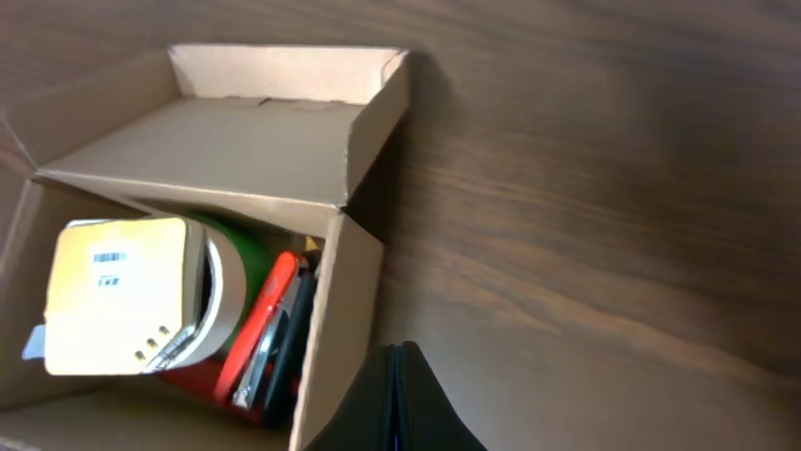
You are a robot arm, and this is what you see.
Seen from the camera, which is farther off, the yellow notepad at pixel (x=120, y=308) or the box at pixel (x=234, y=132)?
box
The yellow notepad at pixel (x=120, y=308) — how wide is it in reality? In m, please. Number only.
0.076
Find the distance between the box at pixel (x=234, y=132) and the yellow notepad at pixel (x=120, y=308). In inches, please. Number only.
5.1
